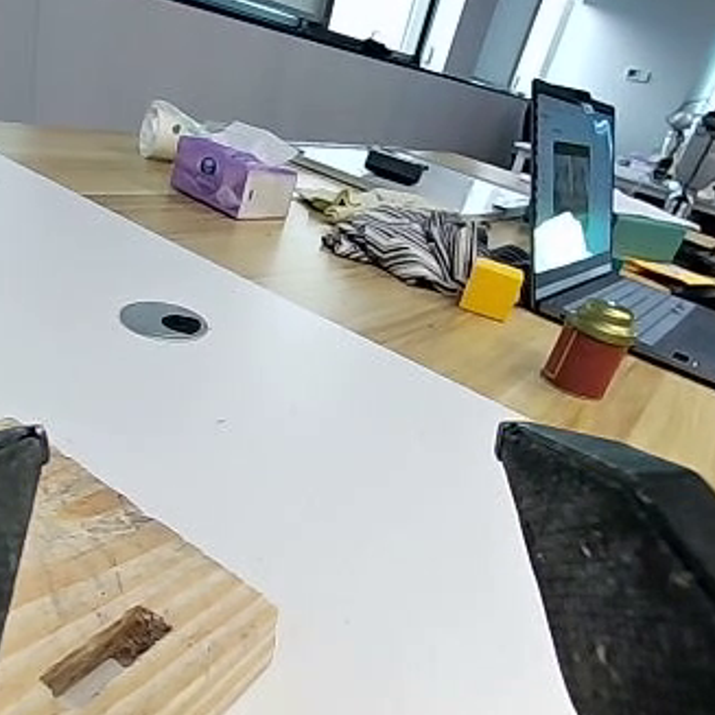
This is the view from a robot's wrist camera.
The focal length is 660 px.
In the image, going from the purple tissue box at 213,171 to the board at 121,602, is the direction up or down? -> down
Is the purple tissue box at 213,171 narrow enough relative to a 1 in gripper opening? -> no
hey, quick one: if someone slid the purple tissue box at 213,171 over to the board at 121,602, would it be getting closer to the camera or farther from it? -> closer
